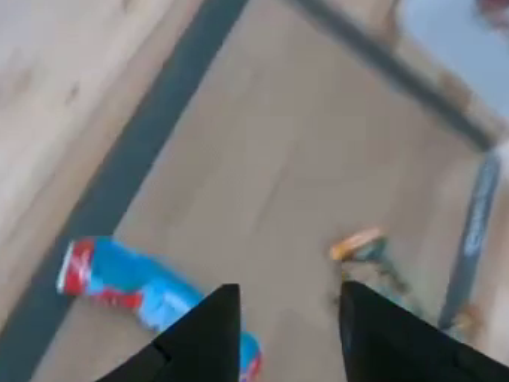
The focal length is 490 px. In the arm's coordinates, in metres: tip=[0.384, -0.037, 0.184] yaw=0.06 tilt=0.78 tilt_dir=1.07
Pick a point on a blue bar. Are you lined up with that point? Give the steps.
Blue bar: at (142, 285)
Spot straight below the gripper: (114, 343)
Gap right in the image ≈ 0.008 m
Gap up in the image ≈ 0.030 m
Image right, in the arm's axes = (cos(yaw), sin(yaw)) = (cos(0.06), sin(0.06)) = (0.998, 0.060)
Image up, in the arm's axes = (-sin(yaw), cos(yaw)) = (-0.060, 0.998)
Move = gap right * image right + gap up * image up = 0.008 * (0.998, 0.060) + 0.030 * (-0.060, 0.998) = (0.006, 0.030) m
New position = tip + move = (0.384, -0.037) + (0.006, 0.030) = (0.390, -0.007) m
Distance to move = sqrt(0.006^2 + 0.030^2) = 0.031 m
Lined up (within 0.02 m)? 0.031 >= 0.02, so no
